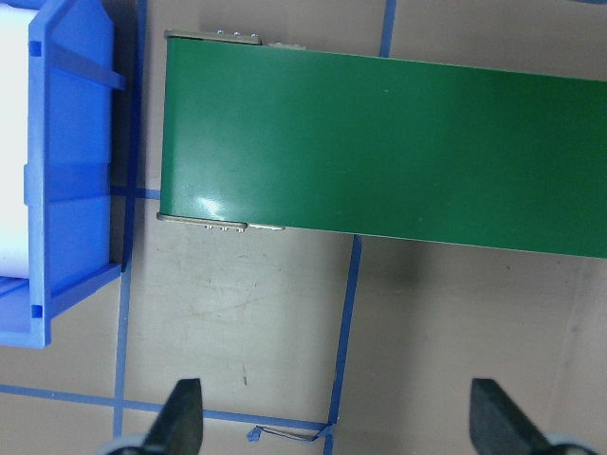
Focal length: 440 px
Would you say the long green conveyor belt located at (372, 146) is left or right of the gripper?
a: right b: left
a
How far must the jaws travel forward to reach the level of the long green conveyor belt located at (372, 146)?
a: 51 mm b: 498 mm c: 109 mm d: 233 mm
d
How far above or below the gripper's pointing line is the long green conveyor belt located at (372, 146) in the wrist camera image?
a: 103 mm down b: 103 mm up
b
